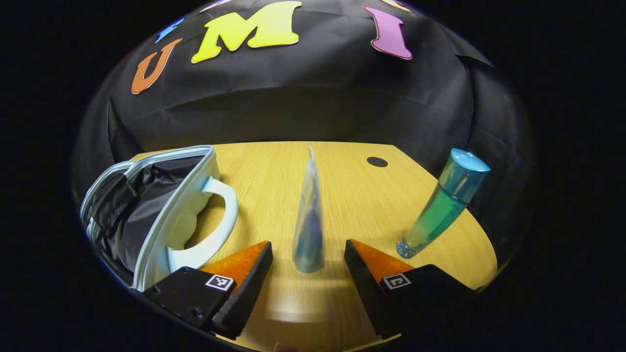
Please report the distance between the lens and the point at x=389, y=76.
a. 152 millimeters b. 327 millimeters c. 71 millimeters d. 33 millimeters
b.
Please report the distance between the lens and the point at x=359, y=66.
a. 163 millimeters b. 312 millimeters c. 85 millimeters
b.
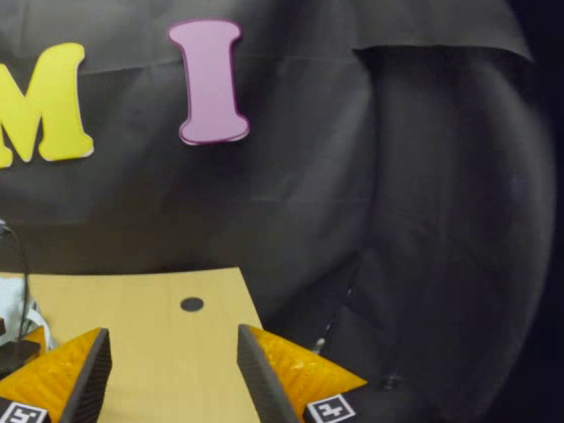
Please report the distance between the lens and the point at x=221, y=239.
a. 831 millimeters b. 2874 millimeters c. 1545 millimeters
a.
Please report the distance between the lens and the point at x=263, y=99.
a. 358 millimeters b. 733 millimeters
b.
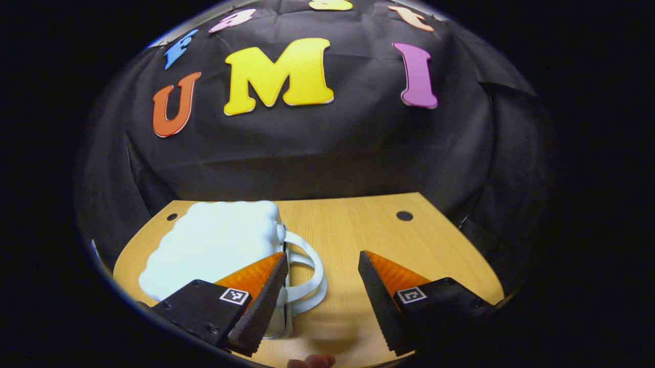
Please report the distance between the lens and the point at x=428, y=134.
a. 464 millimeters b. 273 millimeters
a.
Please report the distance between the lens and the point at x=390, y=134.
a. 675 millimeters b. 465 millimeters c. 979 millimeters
b.
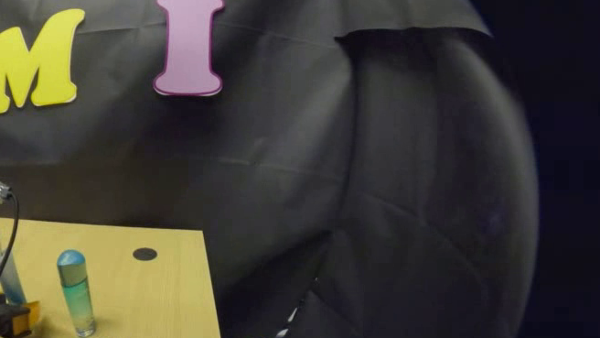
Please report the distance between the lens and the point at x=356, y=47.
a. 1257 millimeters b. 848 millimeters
b.
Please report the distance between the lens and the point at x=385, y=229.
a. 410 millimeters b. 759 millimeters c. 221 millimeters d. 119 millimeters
b.
